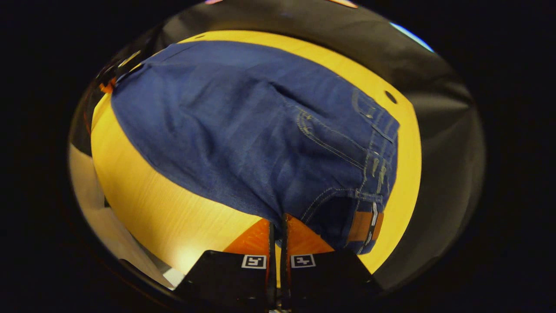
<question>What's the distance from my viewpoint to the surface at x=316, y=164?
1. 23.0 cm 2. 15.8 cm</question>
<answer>2.</answer>
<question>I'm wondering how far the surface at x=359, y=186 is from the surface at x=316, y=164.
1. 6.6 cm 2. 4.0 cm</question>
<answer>1.</answer>
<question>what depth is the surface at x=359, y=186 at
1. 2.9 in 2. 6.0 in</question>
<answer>2.</answer>
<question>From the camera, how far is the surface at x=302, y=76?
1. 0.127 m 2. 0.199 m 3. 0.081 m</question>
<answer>2.</answer>
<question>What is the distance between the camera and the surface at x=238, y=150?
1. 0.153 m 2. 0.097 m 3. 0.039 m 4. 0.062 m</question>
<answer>1.</answer>
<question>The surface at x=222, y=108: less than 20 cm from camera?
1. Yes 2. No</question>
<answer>1.</answer>
